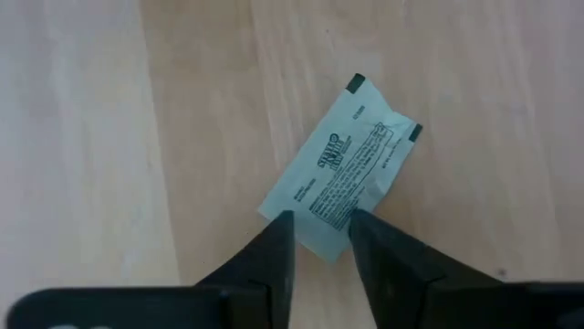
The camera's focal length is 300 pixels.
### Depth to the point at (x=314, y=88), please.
95 millimetres

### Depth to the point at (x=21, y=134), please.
109 millimetres

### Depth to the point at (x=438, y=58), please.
90 millimetres

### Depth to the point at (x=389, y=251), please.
74 millimetres

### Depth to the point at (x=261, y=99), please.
97 millimetres

